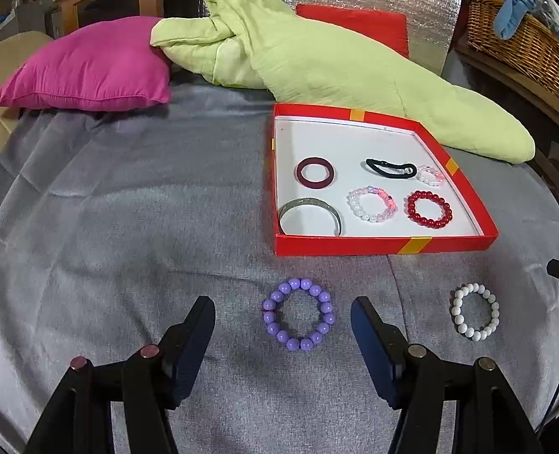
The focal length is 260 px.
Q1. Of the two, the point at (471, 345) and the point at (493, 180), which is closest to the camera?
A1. the point at (471, 345)

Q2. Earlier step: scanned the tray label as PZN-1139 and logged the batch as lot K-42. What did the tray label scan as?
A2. PZN-1139

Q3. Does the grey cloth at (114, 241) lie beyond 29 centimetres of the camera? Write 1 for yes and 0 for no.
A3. 0

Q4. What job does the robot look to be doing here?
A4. It seems to be sorting bracelets and bands into or out of a shallow box.

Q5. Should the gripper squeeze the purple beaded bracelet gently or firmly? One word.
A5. Gently

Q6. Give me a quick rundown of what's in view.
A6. A grey sheet covers the surface, with a white box edged in red and yellow holding several bracelets and bands. A purple beaded bracelet and a white beaded one lie on the sheet outside it. Pink, red and pale green cushions or fabric are at the back, and black gripper fingers show at the bottom.

